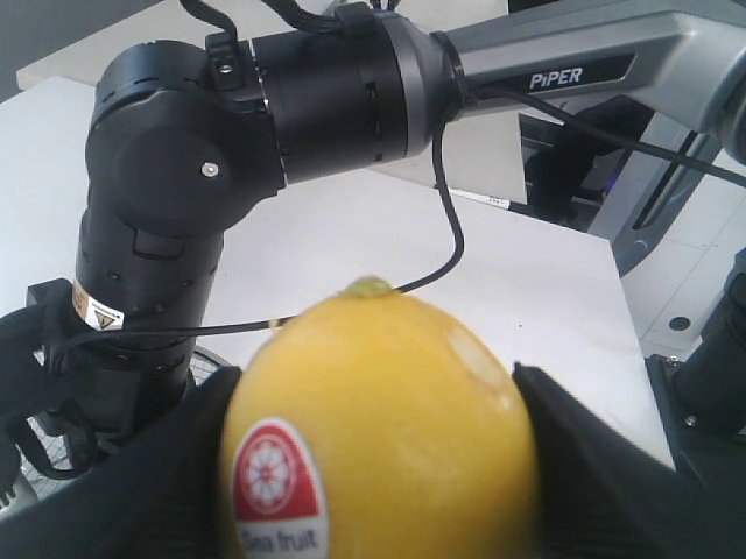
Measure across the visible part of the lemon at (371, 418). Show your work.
True size ~ 4.9 cm
Edge pixels: (226, 418), (528, 418)
Apparent size = 528 - 226 = 302 px
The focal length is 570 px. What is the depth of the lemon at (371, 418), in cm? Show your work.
Depth = focal length * true size / apparent size = 570 * 4.9 / 302 = 9.2 cm
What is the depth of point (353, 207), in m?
0.639
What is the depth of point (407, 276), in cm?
56.9
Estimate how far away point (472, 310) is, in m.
0.553
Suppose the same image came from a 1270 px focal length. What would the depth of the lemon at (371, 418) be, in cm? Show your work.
Depth = focal length * true size / apparent size = 1270 * 4.9 / 302 = 20.6 cm
